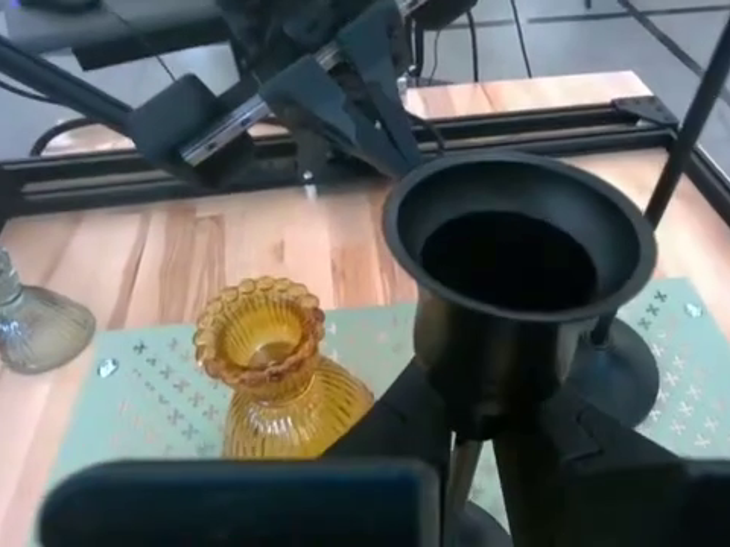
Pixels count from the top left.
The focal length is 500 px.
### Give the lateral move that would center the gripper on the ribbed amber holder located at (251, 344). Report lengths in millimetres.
63 mm to the left

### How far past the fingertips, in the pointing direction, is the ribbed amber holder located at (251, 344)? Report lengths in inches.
1.4 in

